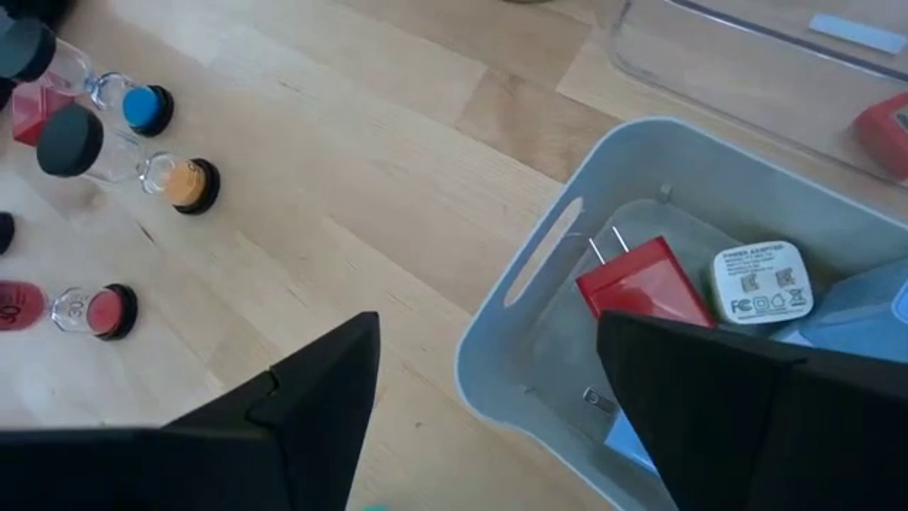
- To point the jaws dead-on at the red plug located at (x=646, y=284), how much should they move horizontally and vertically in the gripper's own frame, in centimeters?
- Shift 7.9 cm right and 3.2 cm down.
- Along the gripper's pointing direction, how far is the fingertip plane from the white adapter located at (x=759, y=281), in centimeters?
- Approximately 7.6 cm.
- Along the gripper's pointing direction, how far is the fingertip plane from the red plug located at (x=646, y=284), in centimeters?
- Approximately 9.9 cm.
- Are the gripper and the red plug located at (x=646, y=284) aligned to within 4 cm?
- no
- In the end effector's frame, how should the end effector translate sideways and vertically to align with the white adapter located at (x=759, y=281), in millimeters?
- Go 115 mm right and 20 mm down.
